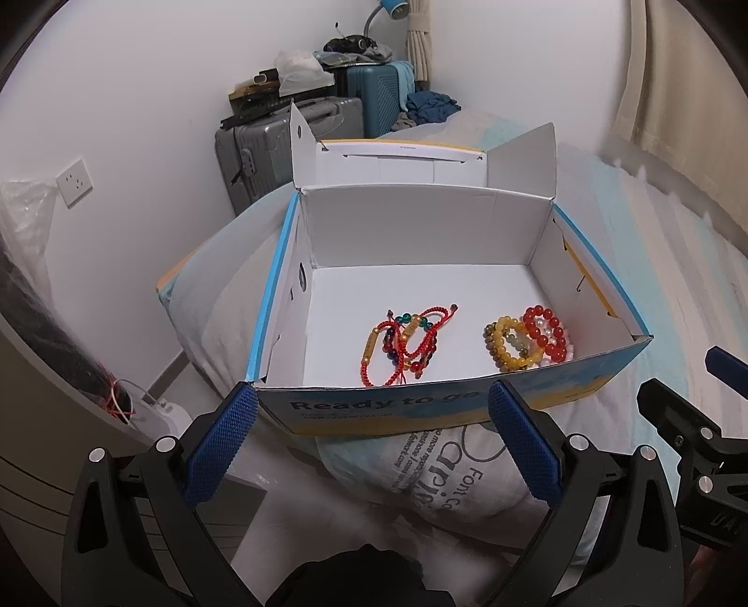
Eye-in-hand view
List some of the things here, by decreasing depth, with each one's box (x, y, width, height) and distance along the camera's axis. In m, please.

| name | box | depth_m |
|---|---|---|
| dark blue cloth | [406, 91, 55, 34] | 0.956 |
| blue suitcase | [345, 65, 56, 73] | 0.789 |
| gray suitcase | [215, 97, 149, 119] | 0.632 |
| white plastic bag | [275, 51, 60, 46] | 0.612 |
| open cardboard box | [247, 107, 405, 329] | 0.342 |
| yellow bead bracelet | [483, 316, 60, 57] | 0.313 |
| red bead bracelet | [522, 305, 52, 58] | 0.301 |
| red bead bracelet | [360, 304, 98, 83] | 0.298 |

